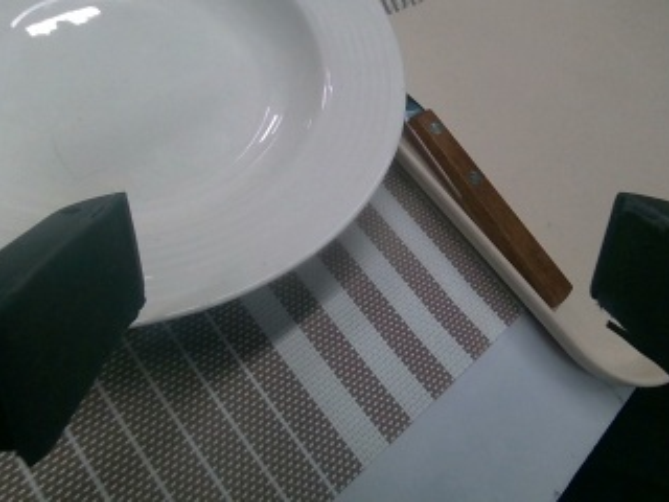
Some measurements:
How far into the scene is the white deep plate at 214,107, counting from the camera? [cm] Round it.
18 cm.
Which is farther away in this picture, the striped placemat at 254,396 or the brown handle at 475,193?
The brown handle.
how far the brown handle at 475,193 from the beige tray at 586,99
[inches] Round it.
5 in.
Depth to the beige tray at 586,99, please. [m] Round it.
0.25 m.
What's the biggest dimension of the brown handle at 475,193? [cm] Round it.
10 cm.
